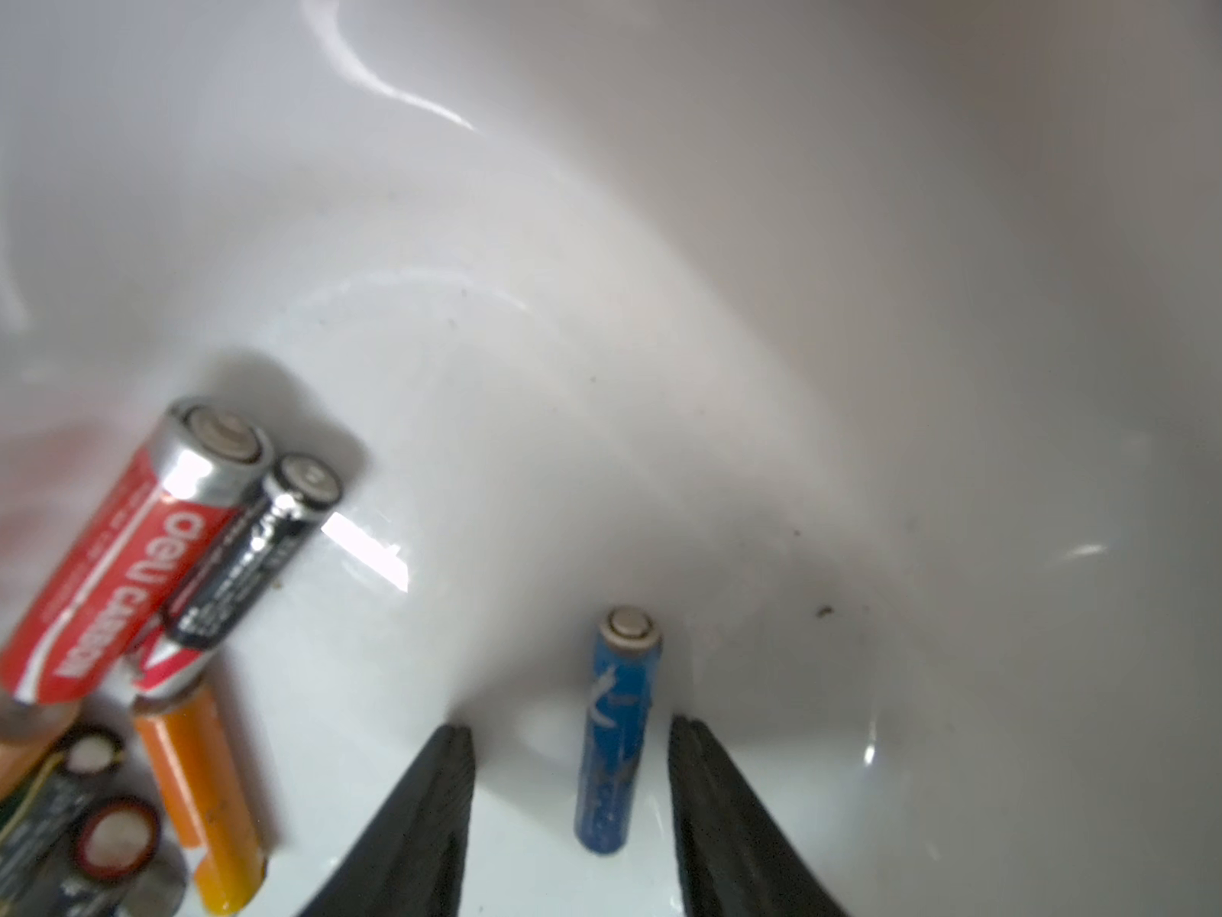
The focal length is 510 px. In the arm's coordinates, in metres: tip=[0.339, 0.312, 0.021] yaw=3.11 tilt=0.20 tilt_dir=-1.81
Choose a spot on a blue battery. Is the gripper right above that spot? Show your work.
Blue battery: at (615, 730)
Spot straight below the gripper: (576, 749)
Offset right in the picture ≈ 0.006 m
Offset up in the picture ≈ 0.011 m
Picture right, in the arm's axes = (cos(yaw), sin(yaw)) = (cos(3.11), sin(3.11)) = (-1.000, 0.032)
Picture up, in the arm's axes = (-sin(yaw), cos(yaw)) = (-0.032, -1.000)
Move = offset right · picture right + offset up · picture up = 0.006 · (-1.000, 0.032) + 0.011 · (-0.032, -1.000) = (-0.006, -0.011) m
New position = tip + move = (0.339, 0.312) + (-0.006, -0.011) = (0.333, 0.301) m
Distance to move = √((-0.006)² + (-0.011)²) = 0.013 m
Lined up (within 0.02 m)? 0.013 < 0.02, so yes
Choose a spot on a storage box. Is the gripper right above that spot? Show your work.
Storage box: at (802, 358)
Spot straight below the gripper: (576, 749)
Offset right in the picture ≈ 0.034 m
Offset up in the picture ≈ 0.067 m
Picture right, in the arm's axes = (cos(yaw), sin(yaw)) = (cos(3.11), sin(3.11)) = (-1.000, 0.032)
Picture up, in the arm's axes = (-sin(yaw), cos(yaw)) = (-0.032, -1.000)
Move = offset right · picture right + offset up · picture up = 0.034 · (-1.000, 0.032) + 0.067 · (-0.032, -1.000) = (-0.036, -0.066) m
New position = tip + move = (0.339, 0.312) + (-0.036, -0.066) = (0.303, 0.246) m
Distance to move = √((-0.036)² + (-0.066)²) = 0.075 m
Lined up (within 0.02 m)? 0.075 ≥ 0.02, so no
